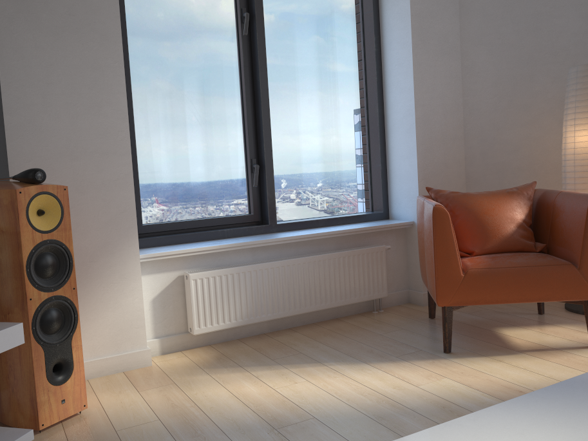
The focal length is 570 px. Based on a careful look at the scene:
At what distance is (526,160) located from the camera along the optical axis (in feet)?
13.3

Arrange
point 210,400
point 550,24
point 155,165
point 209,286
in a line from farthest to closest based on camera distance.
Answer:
point 550,24, point 155,165, point 209,286, point 210,400

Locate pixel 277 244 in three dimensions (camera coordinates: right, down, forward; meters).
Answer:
(-0.10, 0.15, 3.64)

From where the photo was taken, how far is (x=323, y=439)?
2157mm

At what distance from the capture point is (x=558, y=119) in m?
3.97

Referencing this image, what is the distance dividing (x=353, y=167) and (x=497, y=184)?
3.44 ft

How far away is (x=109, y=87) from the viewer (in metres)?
2.96

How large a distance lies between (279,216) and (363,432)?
202cm

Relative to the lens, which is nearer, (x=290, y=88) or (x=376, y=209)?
(x=290, y=88)

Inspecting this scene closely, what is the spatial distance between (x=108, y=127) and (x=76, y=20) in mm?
548

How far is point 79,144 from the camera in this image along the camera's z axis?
9.51ft

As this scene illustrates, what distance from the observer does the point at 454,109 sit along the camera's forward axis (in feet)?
13.4

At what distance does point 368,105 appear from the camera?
169 inches

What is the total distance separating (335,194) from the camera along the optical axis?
4203 millimetres

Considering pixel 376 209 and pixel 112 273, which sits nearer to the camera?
pixel 112 273

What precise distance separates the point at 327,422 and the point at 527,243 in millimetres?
1611

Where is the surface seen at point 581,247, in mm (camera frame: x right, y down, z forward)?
(1466, 138, 2906)

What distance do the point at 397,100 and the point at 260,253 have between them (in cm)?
151

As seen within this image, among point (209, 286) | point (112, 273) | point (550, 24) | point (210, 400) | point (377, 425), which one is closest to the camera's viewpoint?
point (377, 425)

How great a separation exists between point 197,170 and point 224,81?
2.02ft

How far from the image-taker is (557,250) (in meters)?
3.14

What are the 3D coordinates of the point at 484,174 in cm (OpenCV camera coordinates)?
(138, -34, 414)

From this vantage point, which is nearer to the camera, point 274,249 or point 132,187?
point 132,187
